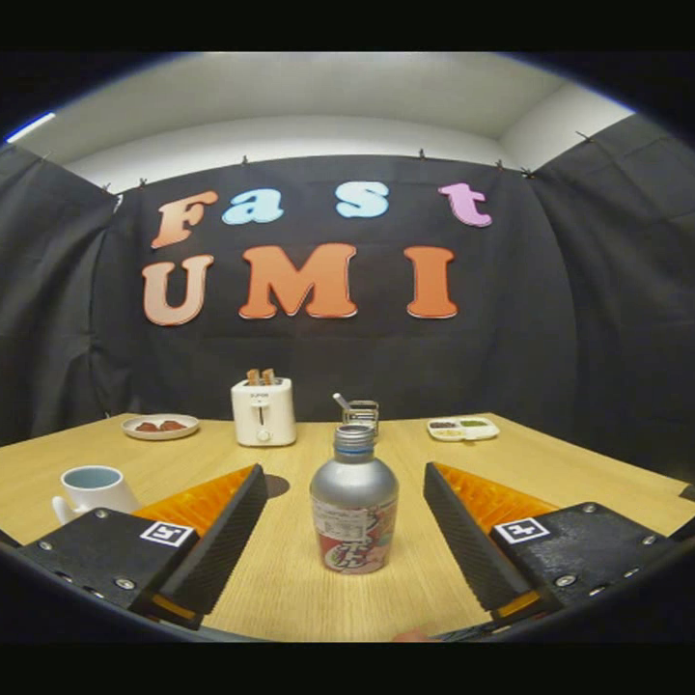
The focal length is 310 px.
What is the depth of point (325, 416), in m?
0.904
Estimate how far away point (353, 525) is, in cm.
20.3
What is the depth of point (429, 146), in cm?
103.8
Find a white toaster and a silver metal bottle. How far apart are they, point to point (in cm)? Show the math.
White toaster: at (262, 411), depth ≈ 63.2 cm
Silver metal bottle: at (354, 512), depth ≈ 20.1 cm
Difference in the image plane ≈ 17.0 cm
Depth difference = 63.2 − 20.1 = 43.1 cm
Straight-line distance = √(difference in the image plane² + depth difference²) = √(17.0² + 43.1²) = 46.3 cm
